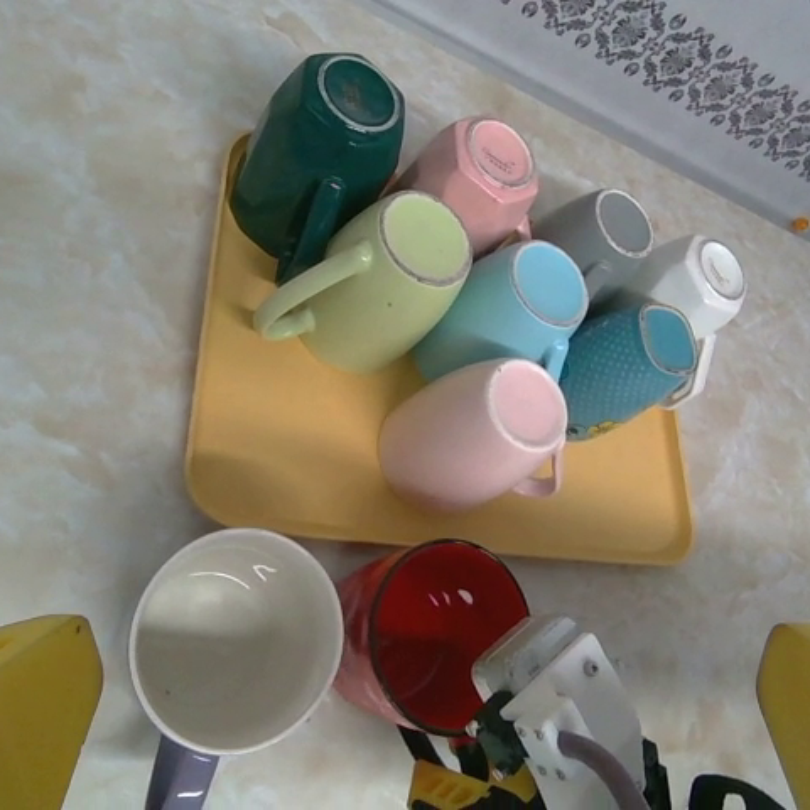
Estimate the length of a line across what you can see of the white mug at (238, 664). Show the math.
Actual span ≈ 8.7 cm
Edge pixels: (223, 530), (248, 751)
Apparent span = sqrt((248 - 223)^2 + (751 - 530)^2) = 222 px
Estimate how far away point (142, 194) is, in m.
0.397
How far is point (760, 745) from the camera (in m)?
0.498
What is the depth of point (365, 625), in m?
0.283
